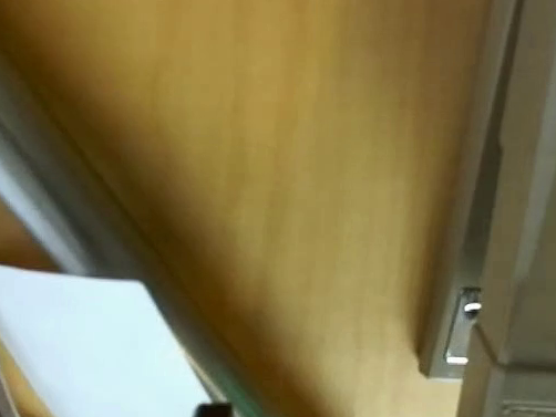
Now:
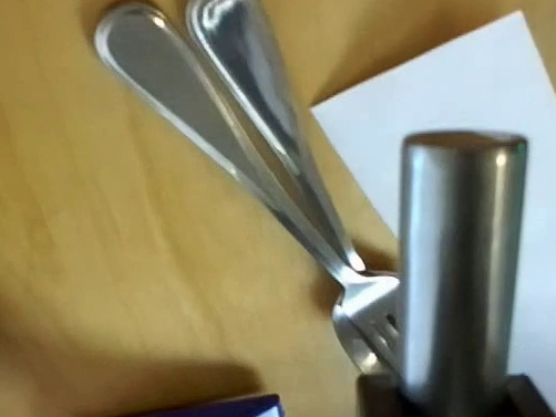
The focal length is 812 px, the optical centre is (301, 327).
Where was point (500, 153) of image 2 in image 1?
moved
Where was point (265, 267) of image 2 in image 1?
out of view
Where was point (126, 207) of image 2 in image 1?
out of view
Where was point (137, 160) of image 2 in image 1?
out of view
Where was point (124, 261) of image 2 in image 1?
out of view
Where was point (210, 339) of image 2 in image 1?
out of view
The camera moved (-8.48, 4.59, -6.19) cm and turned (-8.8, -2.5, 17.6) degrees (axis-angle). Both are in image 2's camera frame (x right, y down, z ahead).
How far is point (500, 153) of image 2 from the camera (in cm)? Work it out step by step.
In image 1: it moved, so can't triangulate
Depth by eye ~ 13.5 cm
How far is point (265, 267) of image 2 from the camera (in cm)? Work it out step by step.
In image 1: out of view, so can't triangulate
Depth by eye ~ 32.4 cm
